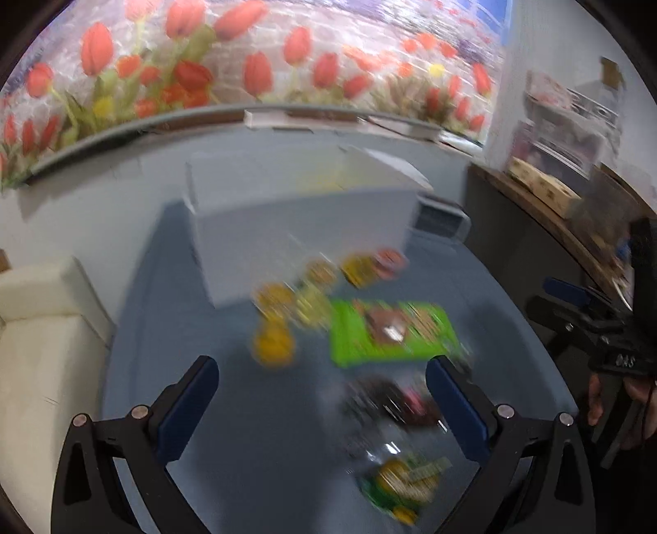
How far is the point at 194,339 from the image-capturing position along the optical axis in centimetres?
23.0

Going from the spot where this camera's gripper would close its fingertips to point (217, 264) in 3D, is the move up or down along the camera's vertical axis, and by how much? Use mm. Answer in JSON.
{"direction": "up", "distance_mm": 54}

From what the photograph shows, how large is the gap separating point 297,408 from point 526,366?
30.3 cm

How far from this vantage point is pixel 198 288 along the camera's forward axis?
280 mm

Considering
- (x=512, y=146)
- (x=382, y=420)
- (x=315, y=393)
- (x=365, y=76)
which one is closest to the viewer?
(x=382, y=420)

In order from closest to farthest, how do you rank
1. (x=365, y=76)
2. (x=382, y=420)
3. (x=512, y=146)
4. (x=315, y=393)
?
(x=382, y=420) → (x=315, y=393) → (x=365, y=76) → (x=512, y=146)

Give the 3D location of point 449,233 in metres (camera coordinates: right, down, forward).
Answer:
(0.232, -0.094, 0.421)

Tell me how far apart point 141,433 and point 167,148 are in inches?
22.62

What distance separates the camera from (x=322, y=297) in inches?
10.32

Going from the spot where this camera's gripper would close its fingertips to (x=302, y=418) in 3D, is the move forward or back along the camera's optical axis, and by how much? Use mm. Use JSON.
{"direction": "forward", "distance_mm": 62}

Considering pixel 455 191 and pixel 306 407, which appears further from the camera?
pixel 455 191

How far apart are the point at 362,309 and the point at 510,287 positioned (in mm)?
1371

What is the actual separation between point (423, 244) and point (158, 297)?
0.418 m

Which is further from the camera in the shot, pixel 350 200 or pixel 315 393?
pixel 350 200

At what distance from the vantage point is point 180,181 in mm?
475

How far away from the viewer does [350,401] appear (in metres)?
0.199

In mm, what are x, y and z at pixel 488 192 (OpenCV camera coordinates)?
(617, -345, 753)

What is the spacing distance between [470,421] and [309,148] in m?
0.441

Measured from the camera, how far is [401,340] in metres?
0.249

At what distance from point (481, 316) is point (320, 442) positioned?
273mm

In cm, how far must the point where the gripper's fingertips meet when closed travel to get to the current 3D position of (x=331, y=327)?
13.1

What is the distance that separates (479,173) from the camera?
0.615m

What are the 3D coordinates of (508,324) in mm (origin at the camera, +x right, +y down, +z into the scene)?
(278, 60, 302)

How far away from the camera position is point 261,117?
51.4 cm

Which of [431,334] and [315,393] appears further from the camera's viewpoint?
[431,334]

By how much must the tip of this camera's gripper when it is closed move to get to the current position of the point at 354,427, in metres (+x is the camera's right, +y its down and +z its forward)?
(0.026, 0.085, 0.055)

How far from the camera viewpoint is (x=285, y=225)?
240 millimetres
